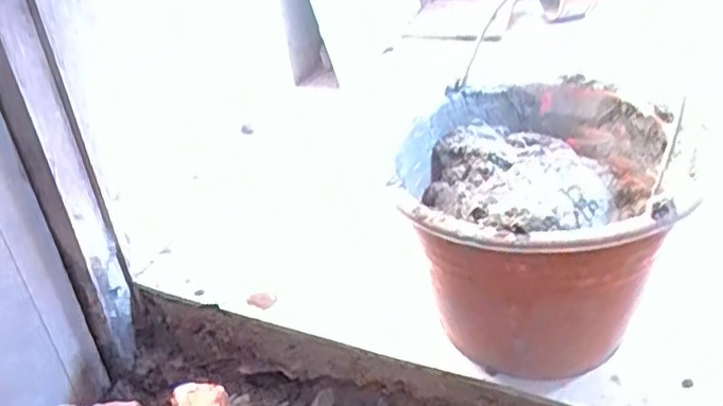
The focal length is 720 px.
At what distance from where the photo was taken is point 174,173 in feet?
3.082

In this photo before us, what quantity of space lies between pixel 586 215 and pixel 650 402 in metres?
0.179

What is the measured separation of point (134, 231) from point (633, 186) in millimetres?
548

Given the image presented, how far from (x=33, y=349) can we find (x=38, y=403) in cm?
5.8

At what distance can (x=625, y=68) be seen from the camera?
4.773ft

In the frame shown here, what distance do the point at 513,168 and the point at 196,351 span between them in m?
0.419

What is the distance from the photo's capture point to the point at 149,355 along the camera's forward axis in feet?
2.765

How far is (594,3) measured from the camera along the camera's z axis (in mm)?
1323

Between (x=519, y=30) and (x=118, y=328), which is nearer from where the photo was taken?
(x=118, y=328)

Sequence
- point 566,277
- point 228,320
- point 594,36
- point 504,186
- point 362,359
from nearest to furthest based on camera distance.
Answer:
point 566,277 < point 504,186 < point 362,359 < point 228,320 < point 594,36

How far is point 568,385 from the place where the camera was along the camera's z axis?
64.3cm

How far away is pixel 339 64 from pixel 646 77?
2.334 ft

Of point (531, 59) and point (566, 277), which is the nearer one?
point (566, 277)

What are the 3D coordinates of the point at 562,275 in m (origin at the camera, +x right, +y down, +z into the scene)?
(0.156, 0.056, 0.557)

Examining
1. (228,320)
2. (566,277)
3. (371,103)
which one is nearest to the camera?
(566,277)

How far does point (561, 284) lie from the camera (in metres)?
0.563

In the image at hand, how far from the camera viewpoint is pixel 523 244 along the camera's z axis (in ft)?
1.703

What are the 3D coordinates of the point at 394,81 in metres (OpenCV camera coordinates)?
(0.058, -0.216, 1.268)

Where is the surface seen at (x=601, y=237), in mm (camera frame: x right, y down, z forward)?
(172, 25, 514)

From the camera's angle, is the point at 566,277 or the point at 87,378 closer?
the point at 566,277

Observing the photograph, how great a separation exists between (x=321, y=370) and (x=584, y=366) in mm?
270

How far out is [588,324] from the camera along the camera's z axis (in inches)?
23.73

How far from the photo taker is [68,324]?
796mm
